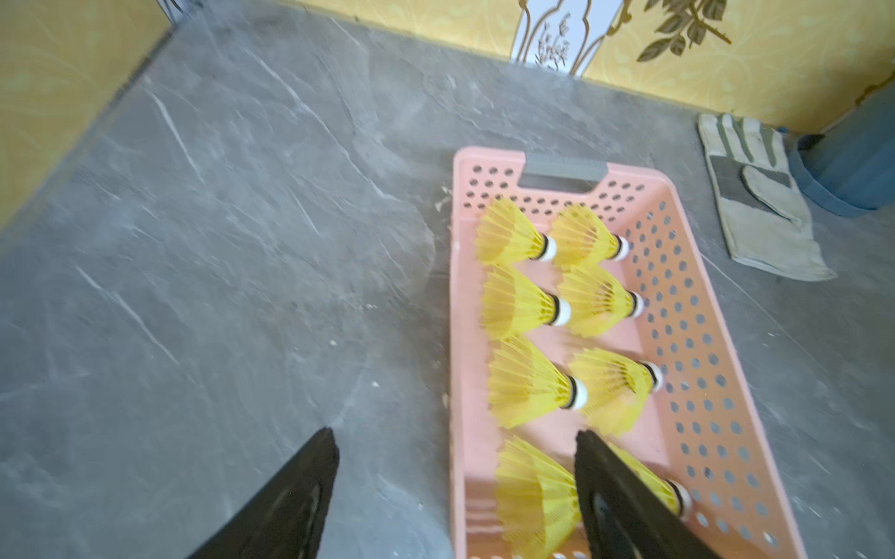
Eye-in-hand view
Question: How far sideways must you move the gripper to be aligned with the shuttlecock @ 511,241?
(A) right by 5.5 cm (B) left by 5.5 cm
Answer: A

Question: Give me the depth of the shuttlecock @ 511,241.
(A) 15.0 cm (B) 28.0 cm
Answer: B

